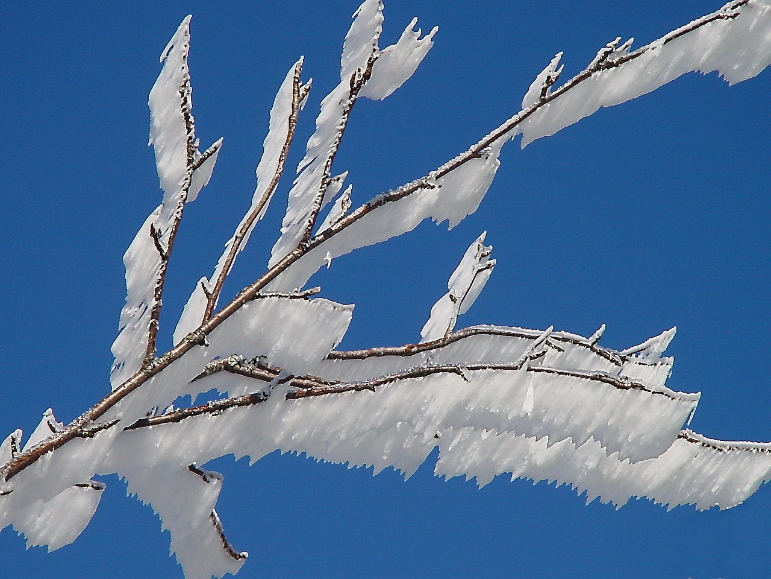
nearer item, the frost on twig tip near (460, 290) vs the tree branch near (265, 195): tree branch
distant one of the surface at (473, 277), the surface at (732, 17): surface at (473, 277)
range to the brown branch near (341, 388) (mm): 703
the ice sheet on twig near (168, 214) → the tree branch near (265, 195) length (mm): 60
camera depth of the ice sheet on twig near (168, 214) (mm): 722
